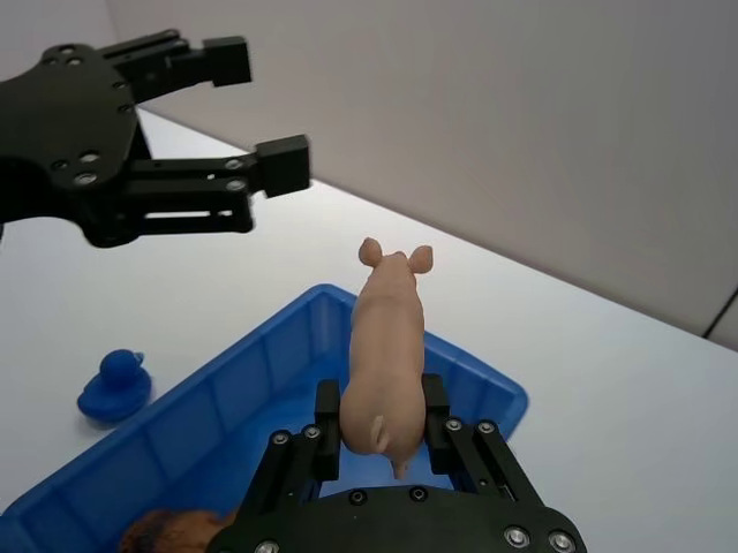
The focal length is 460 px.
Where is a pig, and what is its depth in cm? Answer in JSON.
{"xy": [383, 402], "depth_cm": 15.3}
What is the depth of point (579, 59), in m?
0.392
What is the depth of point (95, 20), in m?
0.707
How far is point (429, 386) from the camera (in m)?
0.162
